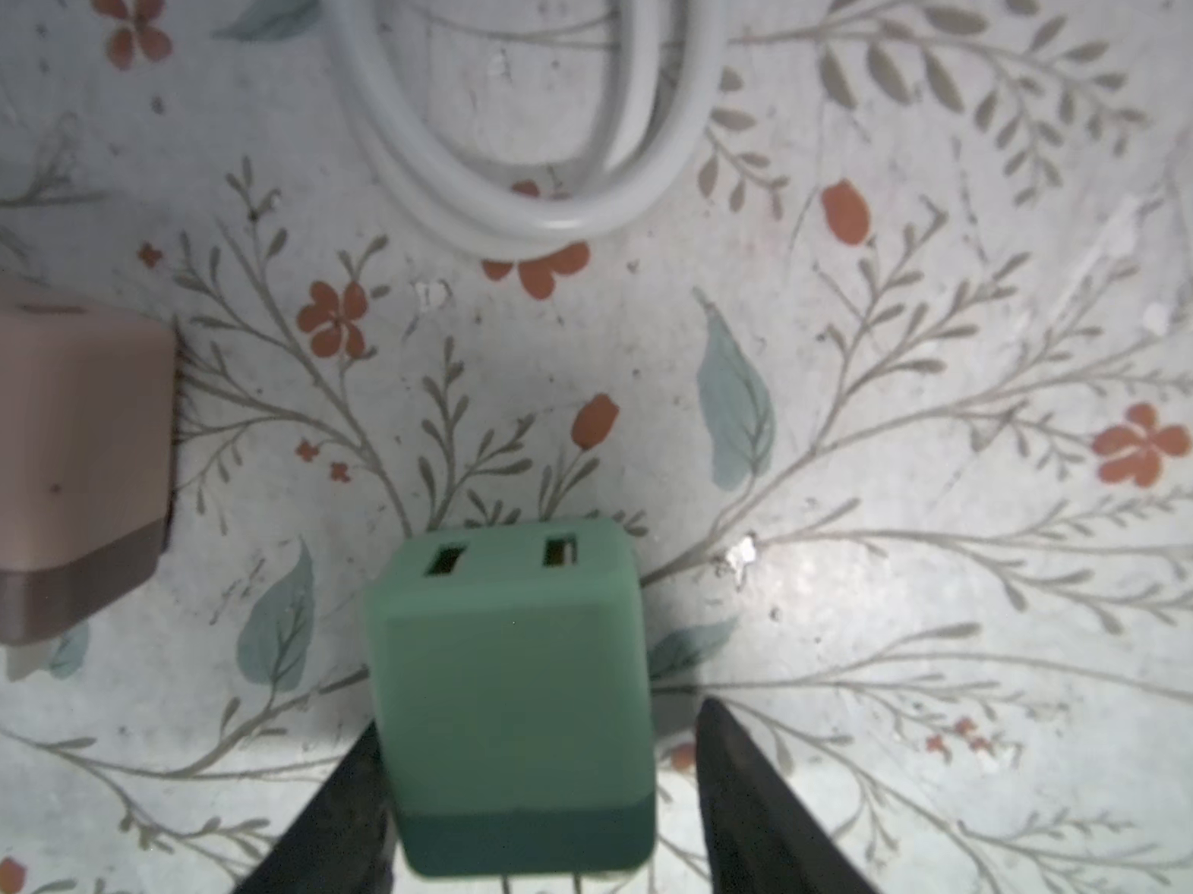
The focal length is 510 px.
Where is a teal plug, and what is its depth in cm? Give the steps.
Location: (506, 636)
Edges: (375, 715), (648, 690)
Span in pixels = √((648 − 375)² + (715 − 690)²) = 274 px
Actual span ≈ 3.9 cm
Depth = focal length × actual span / span in pixels = 510 × 3.9 / 274 = 7.3 cm
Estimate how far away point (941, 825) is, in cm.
10.4
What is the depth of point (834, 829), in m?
0.10
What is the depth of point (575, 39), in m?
0.08
